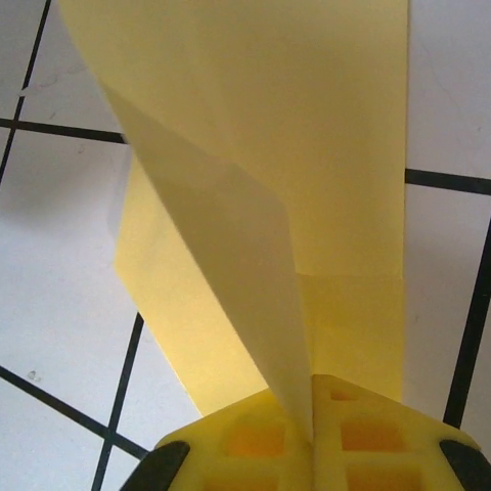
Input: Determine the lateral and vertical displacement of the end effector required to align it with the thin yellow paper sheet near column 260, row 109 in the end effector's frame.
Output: left 0.6 inches / up 2.2 inches
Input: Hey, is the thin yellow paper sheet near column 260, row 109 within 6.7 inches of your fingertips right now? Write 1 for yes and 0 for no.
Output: 1
